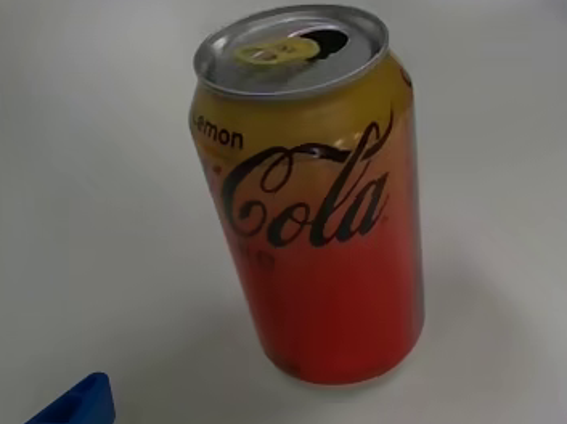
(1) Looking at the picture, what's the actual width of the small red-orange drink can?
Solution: 60 mm
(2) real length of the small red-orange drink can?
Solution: 127 mm
